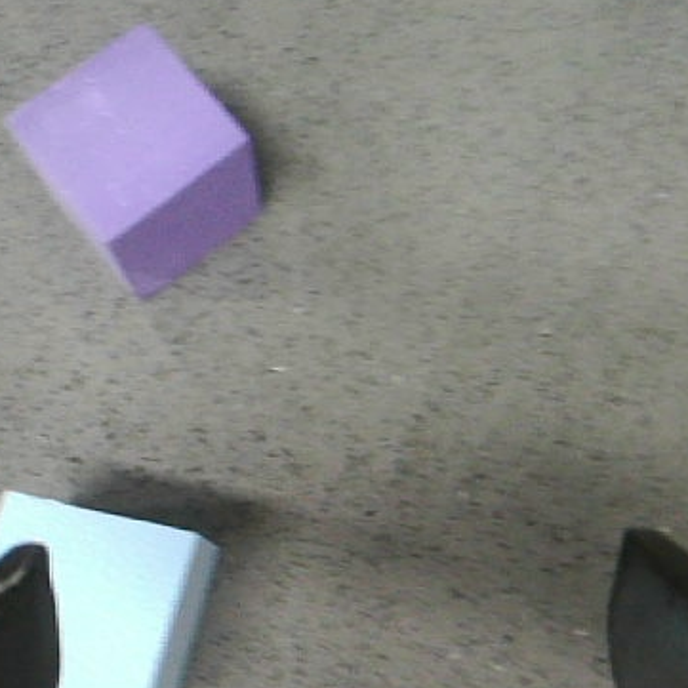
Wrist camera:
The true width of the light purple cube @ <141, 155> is 6.1 cm.
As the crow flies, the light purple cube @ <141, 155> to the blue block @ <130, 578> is 13.7 cm.
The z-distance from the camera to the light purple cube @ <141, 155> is 31.3 cm.
